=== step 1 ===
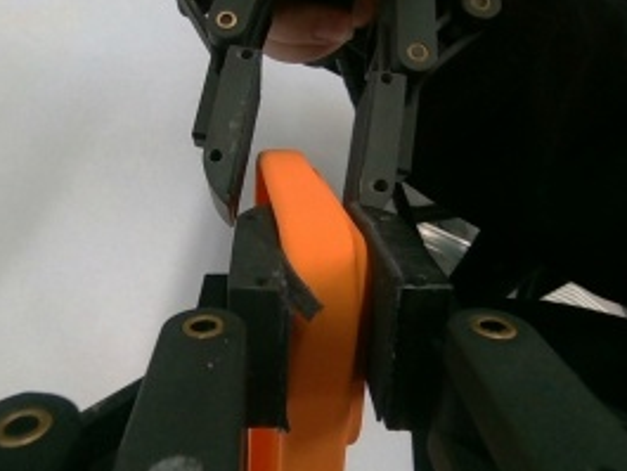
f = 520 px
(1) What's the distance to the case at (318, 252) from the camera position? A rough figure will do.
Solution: 89 mm.
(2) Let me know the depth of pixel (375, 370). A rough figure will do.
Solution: 89 mm.
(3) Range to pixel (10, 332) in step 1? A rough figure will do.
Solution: 220 mm.
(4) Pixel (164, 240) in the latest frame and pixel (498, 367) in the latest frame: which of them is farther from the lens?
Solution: Pixel (164, 240) in the latest frame.
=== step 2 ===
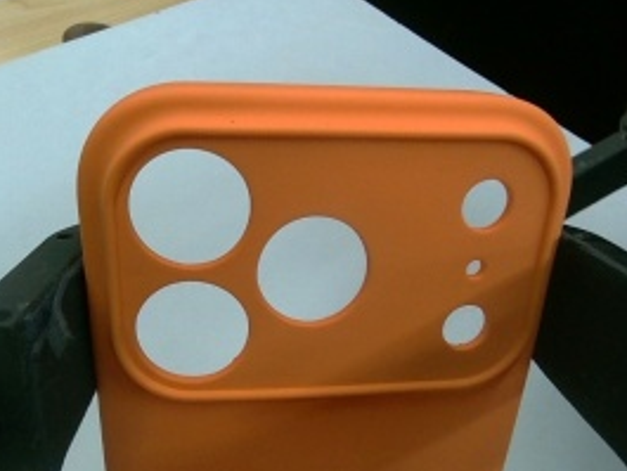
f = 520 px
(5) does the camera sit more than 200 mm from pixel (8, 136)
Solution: Yes.
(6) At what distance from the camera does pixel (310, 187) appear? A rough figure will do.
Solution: 71 mm.
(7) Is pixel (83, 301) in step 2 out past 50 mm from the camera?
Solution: Yes.
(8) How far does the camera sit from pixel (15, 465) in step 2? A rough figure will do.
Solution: 67 mm.
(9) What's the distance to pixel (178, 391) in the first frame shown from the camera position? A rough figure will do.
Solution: 59 mm.
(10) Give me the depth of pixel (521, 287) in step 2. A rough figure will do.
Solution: 83 mm.
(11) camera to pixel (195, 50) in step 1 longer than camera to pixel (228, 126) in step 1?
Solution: Yes.
